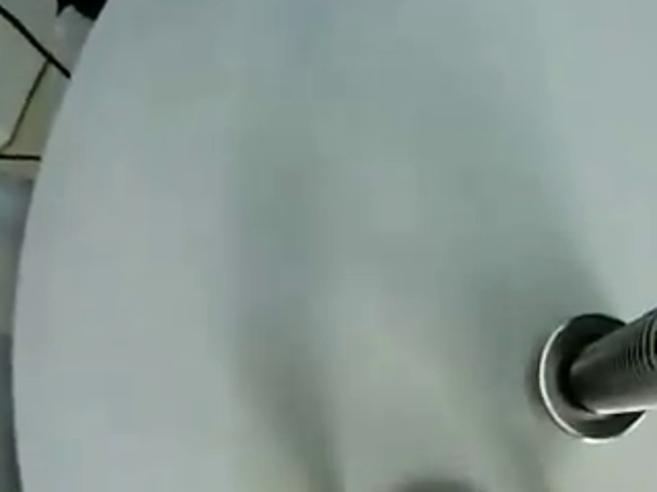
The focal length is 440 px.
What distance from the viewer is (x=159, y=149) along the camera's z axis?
0.190m

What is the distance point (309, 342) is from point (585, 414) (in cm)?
8.6

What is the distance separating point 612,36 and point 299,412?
21.3 centimetres

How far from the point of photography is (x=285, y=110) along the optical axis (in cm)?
17.8

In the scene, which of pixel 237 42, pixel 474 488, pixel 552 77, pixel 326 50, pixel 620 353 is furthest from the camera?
pixel 237 42

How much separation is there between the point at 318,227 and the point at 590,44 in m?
0.149

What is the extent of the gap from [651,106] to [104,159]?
252mm

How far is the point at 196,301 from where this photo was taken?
6.01 inches

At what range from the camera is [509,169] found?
0.468 ft

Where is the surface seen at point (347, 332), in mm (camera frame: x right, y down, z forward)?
(6, 27, 134)

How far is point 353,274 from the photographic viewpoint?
141 millimetres

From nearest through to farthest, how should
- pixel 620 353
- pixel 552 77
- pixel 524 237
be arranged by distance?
pixel 620 353, pixel 524 237, pixel 552 77

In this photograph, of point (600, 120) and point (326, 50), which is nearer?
point (600, 120)

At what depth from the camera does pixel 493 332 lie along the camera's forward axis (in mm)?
122

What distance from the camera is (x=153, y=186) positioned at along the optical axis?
0.595 ft

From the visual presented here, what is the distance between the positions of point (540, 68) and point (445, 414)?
14.4 cm

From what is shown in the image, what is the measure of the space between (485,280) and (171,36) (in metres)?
0.227

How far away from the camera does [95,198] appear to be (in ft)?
0.628

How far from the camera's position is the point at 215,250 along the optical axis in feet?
0.521

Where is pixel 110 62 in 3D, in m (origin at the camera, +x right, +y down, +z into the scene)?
(-0.146, -0.125, 0.242)

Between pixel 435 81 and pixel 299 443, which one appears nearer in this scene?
pixel 299 443

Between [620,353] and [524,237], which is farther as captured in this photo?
[524,237]

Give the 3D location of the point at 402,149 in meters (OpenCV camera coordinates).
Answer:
(0.026, -0.036, 0.156)
